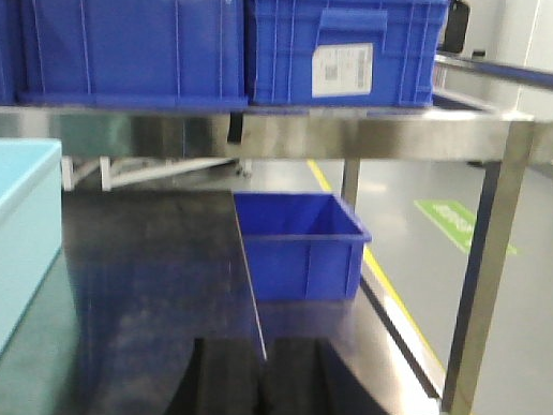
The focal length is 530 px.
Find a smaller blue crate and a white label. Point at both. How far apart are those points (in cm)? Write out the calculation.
Smaller blue crate: at (302, 248), depth ≈ 117.2 cm
White label: at (342, 68), depth ≈ 82.6 cm
Gap in the image plane ≈ 29.4 cm
Depth gap = 117.2 − 82.6 = 34.6 cm
Distance = √(gap in the image plane² + depth gap²) = √(29.4² + 34.6²) = 45.4 cm
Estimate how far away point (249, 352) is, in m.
0.107
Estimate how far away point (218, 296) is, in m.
0.447
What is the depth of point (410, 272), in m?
1.991
